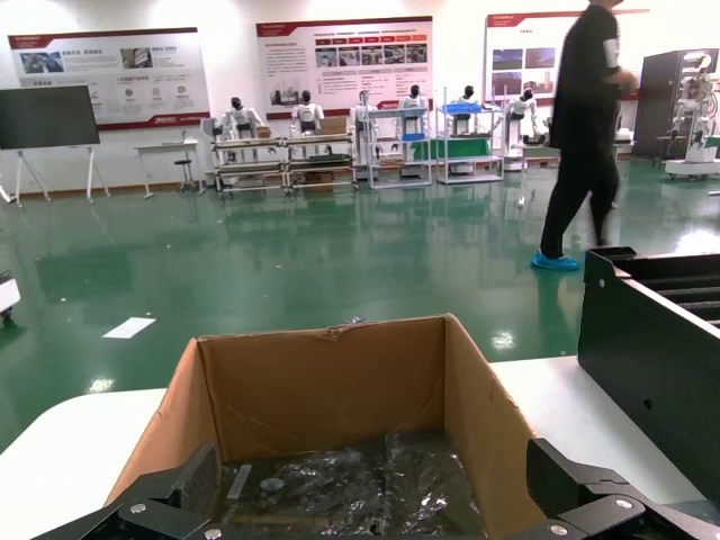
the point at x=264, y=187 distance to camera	640.8 cm
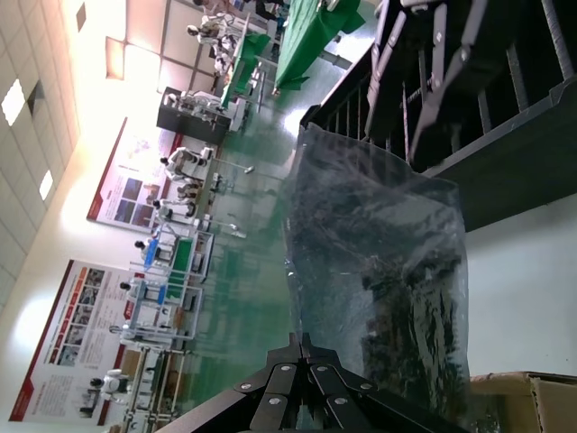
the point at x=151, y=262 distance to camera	654.1 cm
